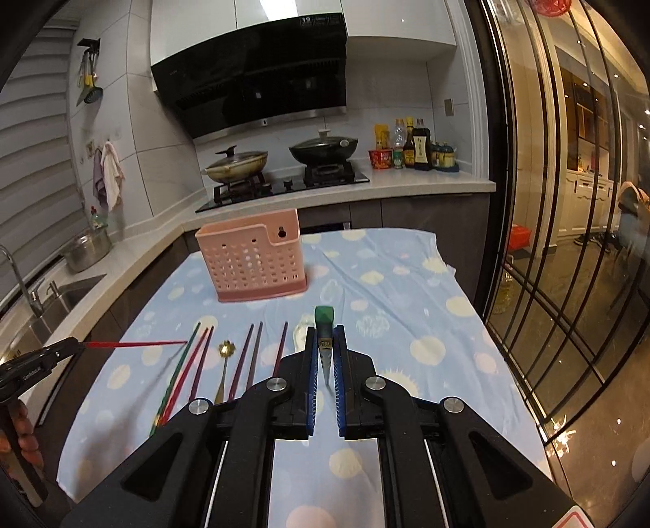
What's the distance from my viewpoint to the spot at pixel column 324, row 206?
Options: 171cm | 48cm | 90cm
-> 90cm
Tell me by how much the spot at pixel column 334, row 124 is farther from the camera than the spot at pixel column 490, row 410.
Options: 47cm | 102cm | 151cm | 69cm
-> 102cm
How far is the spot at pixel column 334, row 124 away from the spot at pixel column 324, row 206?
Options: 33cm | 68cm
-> 68cm
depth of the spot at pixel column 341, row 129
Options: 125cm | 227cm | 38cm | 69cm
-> 125cm
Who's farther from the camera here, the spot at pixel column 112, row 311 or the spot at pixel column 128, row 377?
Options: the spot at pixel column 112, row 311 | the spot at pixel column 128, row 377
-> the spot at pixel column 112, row 311
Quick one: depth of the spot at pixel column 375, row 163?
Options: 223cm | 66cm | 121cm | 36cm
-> 121cm
